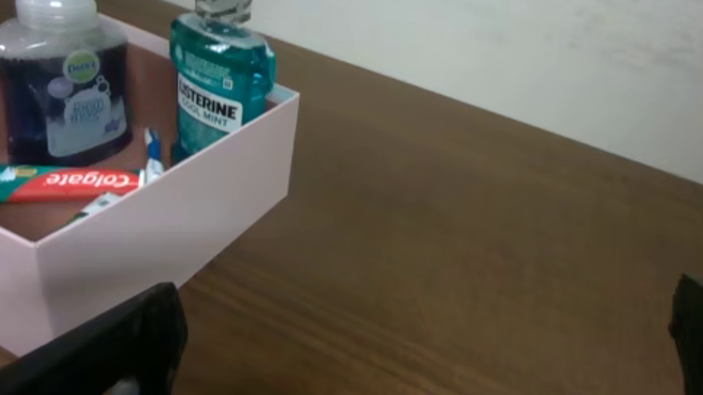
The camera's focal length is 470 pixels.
### How far apart are the jaw tips and the teal mouthwash bottle at pixel (222, 56), in millimetres? No need to be exact. Answer in a sentence.
The fingertips are 242 mm from the teal mouthwash bottle at pixel (222, 56).

### Could you estimate how far the box at pixel (41, 273) is from the fingertips of the gripper, in millimetres? No need to be exact. Tell me briefly.
177 mm.

